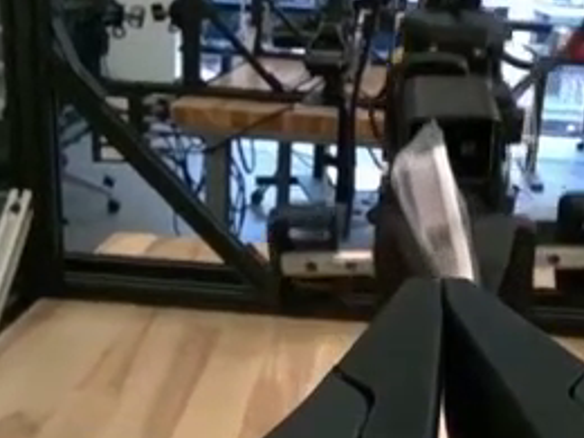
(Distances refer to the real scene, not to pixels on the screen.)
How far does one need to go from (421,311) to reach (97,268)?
0.703 m

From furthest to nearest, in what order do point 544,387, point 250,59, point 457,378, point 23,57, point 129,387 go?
point 250,59 → point 23,57 → point 129,387 → point 457,378 → point 544,387

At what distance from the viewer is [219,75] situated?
2.018 meters

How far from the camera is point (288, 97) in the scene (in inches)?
67.98

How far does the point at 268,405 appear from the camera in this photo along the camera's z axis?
0.566m

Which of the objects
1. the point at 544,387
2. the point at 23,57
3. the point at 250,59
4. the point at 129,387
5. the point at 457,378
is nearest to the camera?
the point at 544,387

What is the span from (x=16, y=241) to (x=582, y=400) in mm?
675

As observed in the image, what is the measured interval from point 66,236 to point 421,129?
51.0 centimetres

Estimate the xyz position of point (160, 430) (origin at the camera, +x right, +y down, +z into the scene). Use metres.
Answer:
(-0.090, 0.148, 0.537)

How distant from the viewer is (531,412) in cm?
6.5

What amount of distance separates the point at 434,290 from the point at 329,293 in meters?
0.610

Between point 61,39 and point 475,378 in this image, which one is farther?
point 61,39

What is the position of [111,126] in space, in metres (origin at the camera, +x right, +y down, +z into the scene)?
(-0.158, -0.082, 0.674)

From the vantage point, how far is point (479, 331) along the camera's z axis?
0.084 m

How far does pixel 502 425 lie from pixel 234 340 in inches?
23.51

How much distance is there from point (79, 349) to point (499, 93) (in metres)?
0.434

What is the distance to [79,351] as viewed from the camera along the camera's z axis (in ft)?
2.089

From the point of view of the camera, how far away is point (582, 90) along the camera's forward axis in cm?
409.4

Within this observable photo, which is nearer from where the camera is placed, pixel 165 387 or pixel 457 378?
pixel 457 378

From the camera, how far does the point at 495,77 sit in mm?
362

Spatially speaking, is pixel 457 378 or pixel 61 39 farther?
pixel 61 39

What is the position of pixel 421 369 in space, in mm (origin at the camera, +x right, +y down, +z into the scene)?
(13, 15, 75)

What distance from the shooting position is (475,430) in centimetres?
8.3
